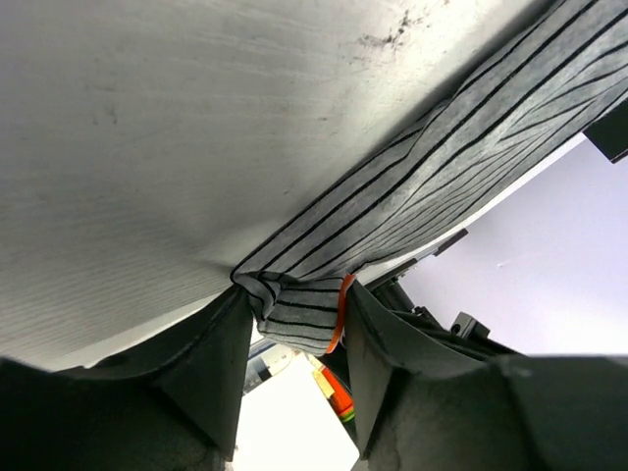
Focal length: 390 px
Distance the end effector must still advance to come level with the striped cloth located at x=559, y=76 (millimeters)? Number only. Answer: 13
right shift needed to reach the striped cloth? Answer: yes
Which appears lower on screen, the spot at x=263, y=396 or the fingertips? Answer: the spot at x=263, y=396
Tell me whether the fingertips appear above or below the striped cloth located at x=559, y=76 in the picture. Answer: below
